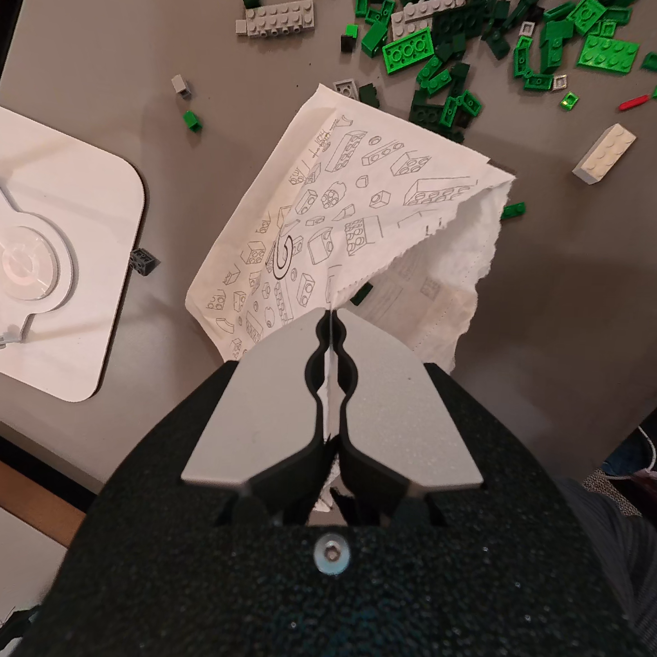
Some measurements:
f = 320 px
Input: Which has the larger depth value, the spot at pixel (238,403) or the spot at pixel (61,417)?
Output: The more distant is the spot at pixel (61,417).
Input: Is it the case that the spot at pixel (262,255) lies farther from the camera than the spot at pixel (332,225)? True or false?
Output: true
Input: Depth of the spot at pixel (473,469) from the viewer?
Output: Around 2.6 in.
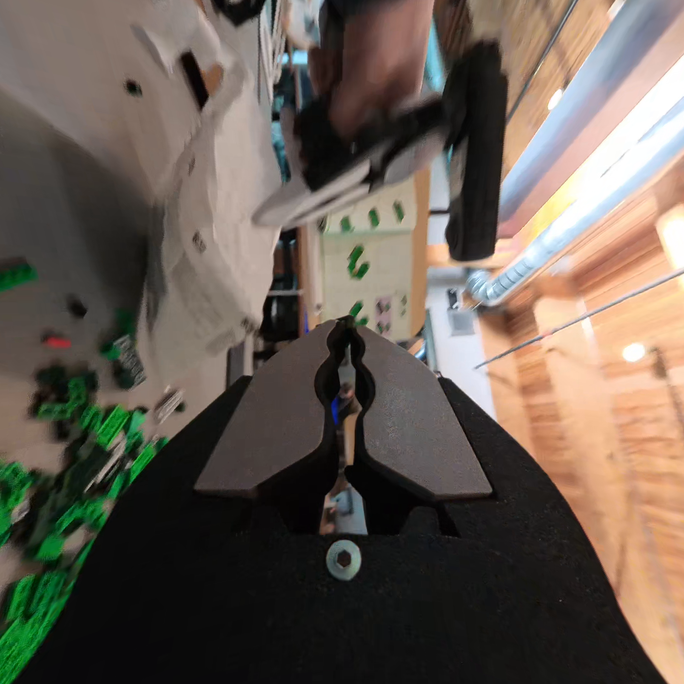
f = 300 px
Input: Which has the larger depth value, the spot at pixel (673,607) or the spot at pixel (168,347)?
Output: The more distant is the spot at pixel (673,607).
Input: Is it the case that the spot at pixel (317,546) lies farther from the camera than the spot at pixel (439,311)? True or false?
Output: false
Input: Depth of the spot at pixel (218,164) from the viewer?
Output: Around 7.2 in.
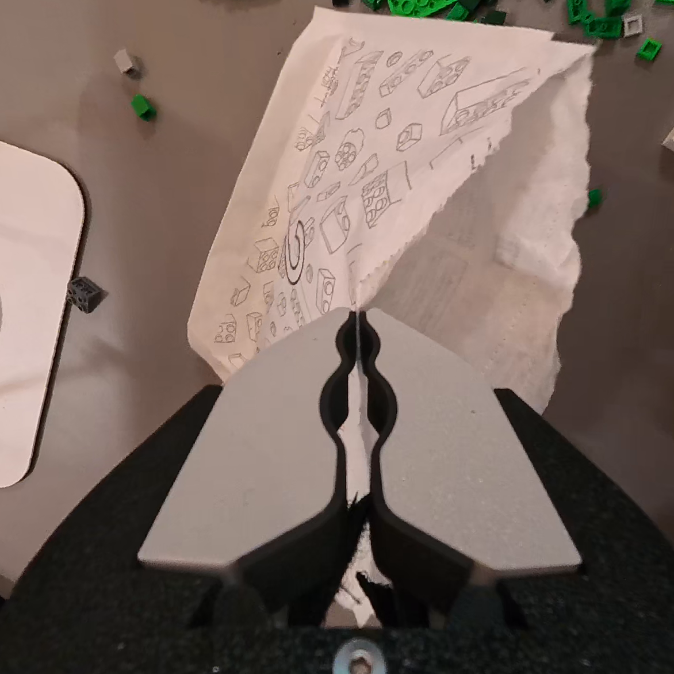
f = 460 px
Input: Which has the larger depth value, the spot at pixel (56,501) or the spot at pixel (671,302)?
Output: The more distant is the spot at pixel (56,501).
Input: Is it the case that the spot at pixel (436,400) lies farther from the camera than the spot at pixel (229,529)? True or false?
Output: true
Input: Depth of the spot at pixel (631,436) from the viewer?
Output: Around 9.9 in.
